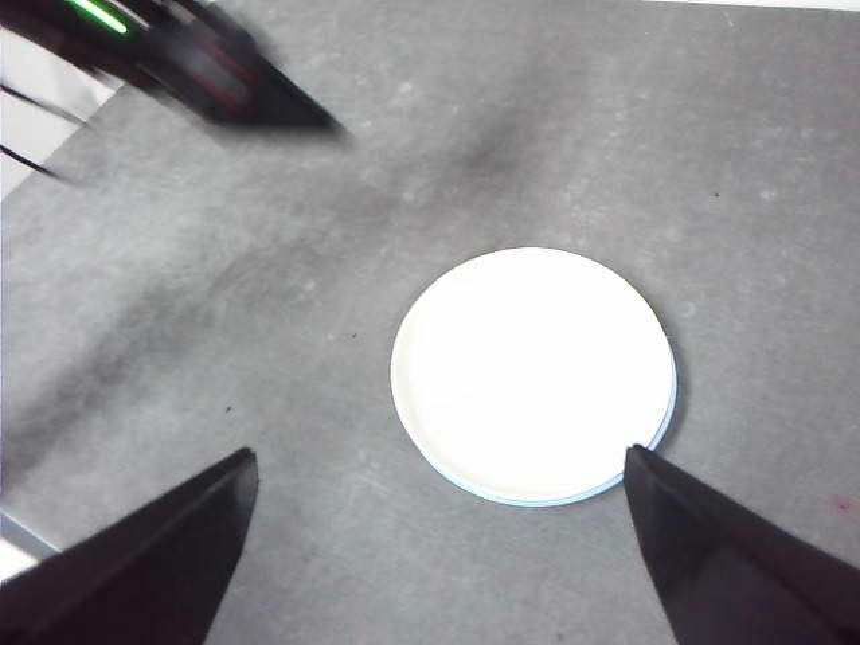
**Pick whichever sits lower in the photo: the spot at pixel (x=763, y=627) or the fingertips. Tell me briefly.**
The spot at pixel (x=763, y=627) is lower in the photo.

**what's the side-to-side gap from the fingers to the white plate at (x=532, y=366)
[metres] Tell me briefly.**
About 0.072 m right, I think.

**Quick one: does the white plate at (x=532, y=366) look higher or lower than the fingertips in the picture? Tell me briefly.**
In the picture, the white plate at (x=532, y=366) appears higher than the fingertips.

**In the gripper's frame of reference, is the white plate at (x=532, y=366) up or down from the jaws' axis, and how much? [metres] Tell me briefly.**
You'd move 0.132 m down.

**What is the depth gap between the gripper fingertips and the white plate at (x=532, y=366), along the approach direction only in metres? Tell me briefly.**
Approx. 0.323 m.

